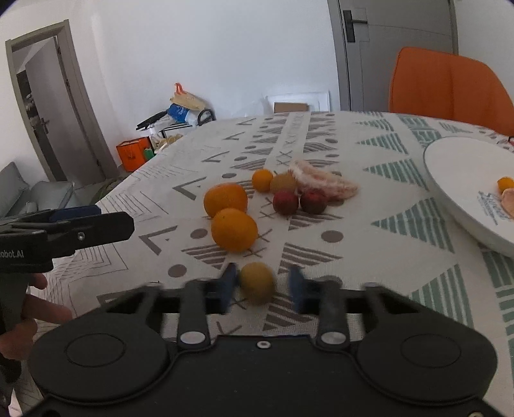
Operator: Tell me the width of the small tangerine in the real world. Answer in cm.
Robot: 2.1 cm, roughly.
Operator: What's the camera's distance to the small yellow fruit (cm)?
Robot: That's 12.5 cm.
